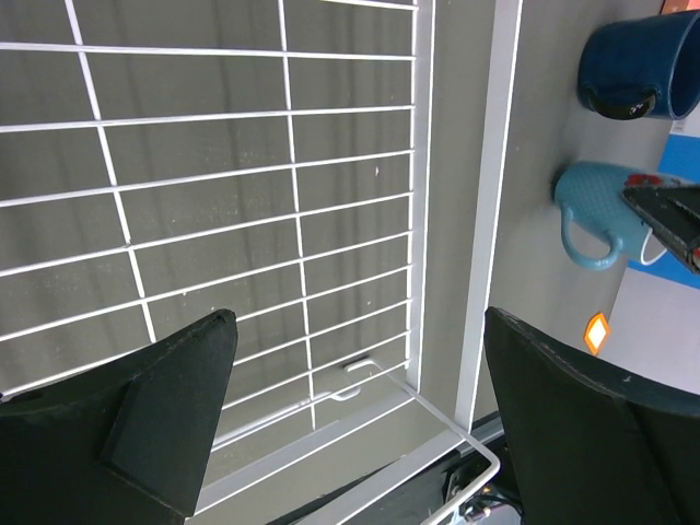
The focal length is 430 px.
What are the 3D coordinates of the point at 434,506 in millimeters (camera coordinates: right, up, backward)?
(99, -304, -528)

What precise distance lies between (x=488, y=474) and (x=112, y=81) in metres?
0.299

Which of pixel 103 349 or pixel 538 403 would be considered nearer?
pixel 538 403

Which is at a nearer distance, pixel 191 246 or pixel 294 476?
pixel 191 246

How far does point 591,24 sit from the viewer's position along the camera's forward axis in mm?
404

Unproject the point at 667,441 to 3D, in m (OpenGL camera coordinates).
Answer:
(0.044, -0.025, -0.059)

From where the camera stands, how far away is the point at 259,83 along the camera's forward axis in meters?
0.242

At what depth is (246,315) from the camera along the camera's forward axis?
278mm

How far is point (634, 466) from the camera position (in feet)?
0.217

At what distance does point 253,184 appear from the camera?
0.852 ft

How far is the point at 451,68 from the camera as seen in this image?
0.321 m

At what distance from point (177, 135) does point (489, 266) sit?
185 millimetres

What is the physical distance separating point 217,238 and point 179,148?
0.185ft

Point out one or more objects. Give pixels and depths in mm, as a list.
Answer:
- dark-blue mug (640, 65): 371 mm

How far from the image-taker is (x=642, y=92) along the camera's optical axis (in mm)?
372

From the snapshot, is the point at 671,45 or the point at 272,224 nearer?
the point at 272,224

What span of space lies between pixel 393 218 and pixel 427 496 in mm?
364

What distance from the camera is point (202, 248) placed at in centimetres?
25.4
